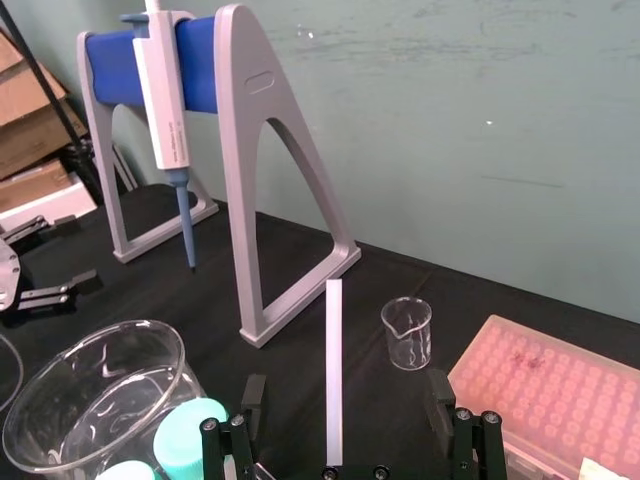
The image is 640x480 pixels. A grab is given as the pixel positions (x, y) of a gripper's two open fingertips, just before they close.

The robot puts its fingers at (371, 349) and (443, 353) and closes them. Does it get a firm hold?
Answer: Yes

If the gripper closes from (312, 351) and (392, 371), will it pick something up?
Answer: No

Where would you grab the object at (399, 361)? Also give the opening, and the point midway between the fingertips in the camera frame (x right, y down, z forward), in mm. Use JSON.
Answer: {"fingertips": [[372, 340], [445, 337]], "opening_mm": 60, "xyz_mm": [70, 77, 327]}

